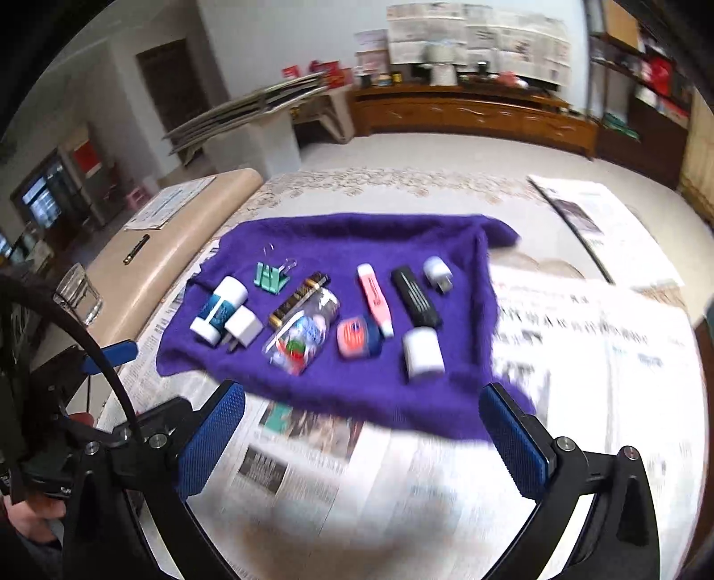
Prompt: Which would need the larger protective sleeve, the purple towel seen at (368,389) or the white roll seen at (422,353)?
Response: the purple towel

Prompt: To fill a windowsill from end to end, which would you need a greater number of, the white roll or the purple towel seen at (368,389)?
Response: the white roll

